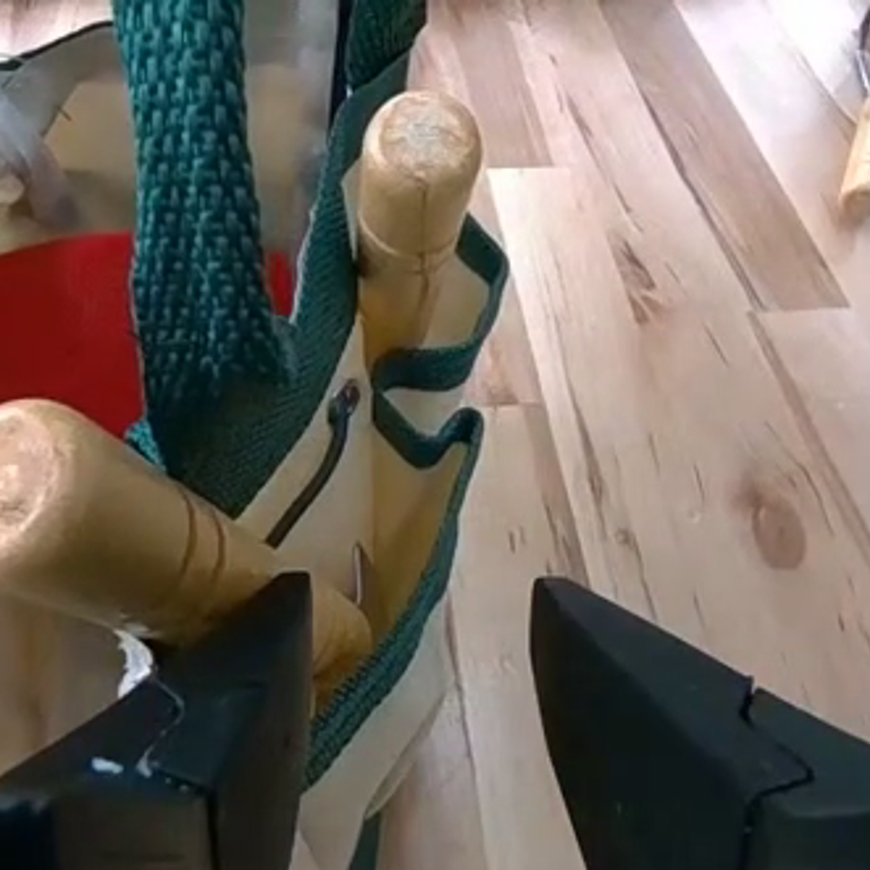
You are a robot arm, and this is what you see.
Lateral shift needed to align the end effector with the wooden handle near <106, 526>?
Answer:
I need to move sideways to line up with the wooden handle near <106, 526>, and the move is 3.4 cm left.
